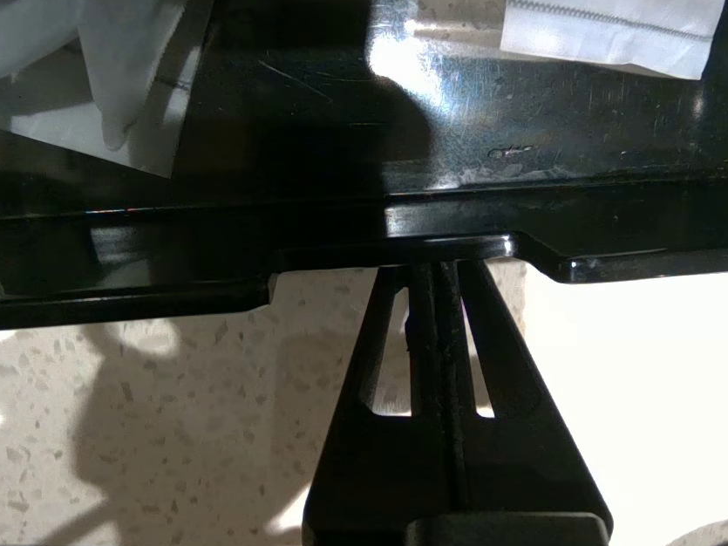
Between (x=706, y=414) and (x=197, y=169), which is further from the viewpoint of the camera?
(x=706, y=414)

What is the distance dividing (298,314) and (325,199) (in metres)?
0.032

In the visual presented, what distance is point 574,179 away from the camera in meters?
0.134

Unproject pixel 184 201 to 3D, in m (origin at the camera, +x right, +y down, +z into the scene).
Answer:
(-0.040, -0.016, 0.127)

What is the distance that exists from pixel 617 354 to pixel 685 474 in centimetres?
5.3

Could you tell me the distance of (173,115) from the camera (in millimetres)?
120

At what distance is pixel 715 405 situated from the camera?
173 mm

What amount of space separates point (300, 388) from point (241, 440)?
0.87 inches

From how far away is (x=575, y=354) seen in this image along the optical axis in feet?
0.532

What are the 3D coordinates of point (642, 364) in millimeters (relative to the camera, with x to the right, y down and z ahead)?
(83, 27, 166)

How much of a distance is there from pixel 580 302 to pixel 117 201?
12.0 centimetres

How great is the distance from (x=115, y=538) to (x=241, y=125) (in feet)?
0.396

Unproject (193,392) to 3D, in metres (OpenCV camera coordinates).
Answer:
(-0.044, 0.031, 0.148)

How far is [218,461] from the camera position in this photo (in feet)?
0.511

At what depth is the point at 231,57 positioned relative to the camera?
0.390ft

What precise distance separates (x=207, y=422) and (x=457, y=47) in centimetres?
11.2

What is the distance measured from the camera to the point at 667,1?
0.392ft

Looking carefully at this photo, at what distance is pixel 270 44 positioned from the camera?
0.391 ft

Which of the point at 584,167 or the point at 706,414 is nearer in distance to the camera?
the point at 584,167

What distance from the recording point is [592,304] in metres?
0.157
